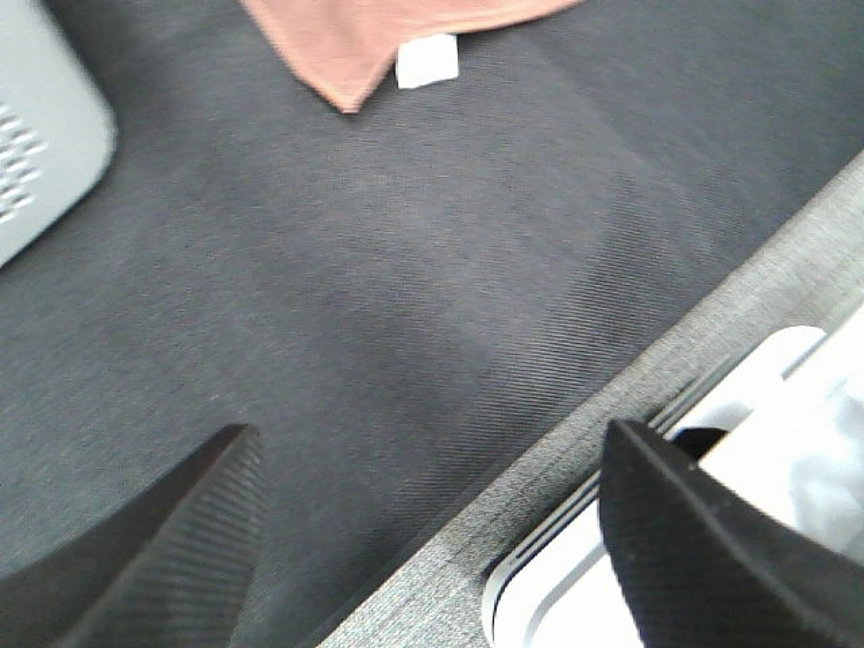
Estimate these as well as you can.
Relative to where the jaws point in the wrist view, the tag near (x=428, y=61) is 62 mm up.
